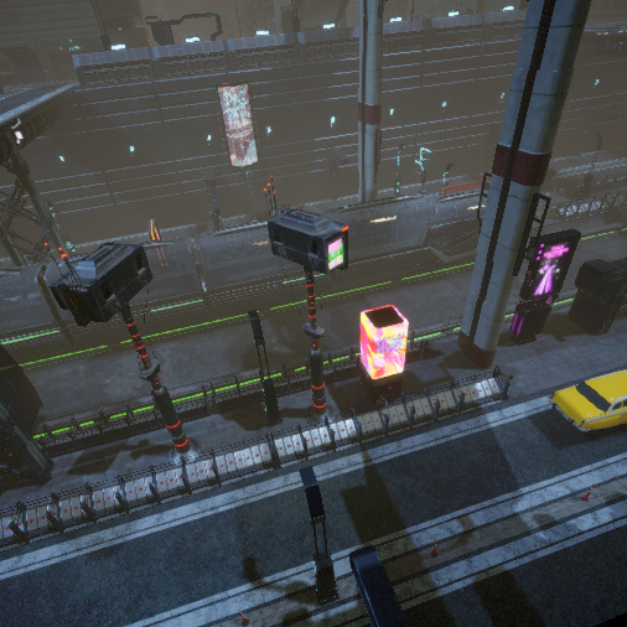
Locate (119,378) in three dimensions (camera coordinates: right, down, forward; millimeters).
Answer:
(-11459, 3881, 22946)

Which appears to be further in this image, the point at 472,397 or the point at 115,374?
the point at 115,374

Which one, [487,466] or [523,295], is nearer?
[487,466]

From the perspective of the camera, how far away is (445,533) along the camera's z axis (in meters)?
13.6

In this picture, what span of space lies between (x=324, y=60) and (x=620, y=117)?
36.4 metres

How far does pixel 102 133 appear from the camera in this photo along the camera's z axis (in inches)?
1308

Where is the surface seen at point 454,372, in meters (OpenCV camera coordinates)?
(7.11, 3.03, 20.13)

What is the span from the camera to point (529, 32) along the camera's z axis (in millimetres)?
13766

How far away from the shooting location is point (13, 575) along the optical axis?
13.2 m

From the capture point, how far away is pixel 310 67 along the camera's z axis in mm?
35486

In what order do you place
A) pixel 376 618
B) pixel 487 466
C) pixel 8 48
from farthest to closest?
pixel 8 48, pixel 487 466, pixel 376 618

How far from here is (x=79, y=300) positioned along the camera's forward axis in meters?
11.1

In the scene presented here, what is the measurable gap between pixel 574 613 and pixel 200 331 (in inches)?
894

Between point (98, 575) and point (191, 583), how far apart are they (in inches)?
132

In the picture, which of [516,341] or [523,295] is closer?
[523,295]

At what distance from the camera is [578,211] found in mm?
33837

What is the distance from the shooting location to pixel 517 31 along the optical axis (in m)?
39.9

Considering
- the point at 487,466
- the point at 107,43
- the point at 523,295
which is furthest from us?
the point at 107,43

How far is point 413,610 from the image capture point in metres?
11.7

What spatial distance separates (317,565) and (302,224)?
1003 cm

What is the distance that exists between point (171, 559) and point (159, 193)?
32.1 metres

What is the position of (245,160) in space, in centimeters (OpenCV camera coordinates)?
(-638, -1423, 3792)

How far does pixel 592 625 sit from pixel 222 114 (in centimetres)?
3861
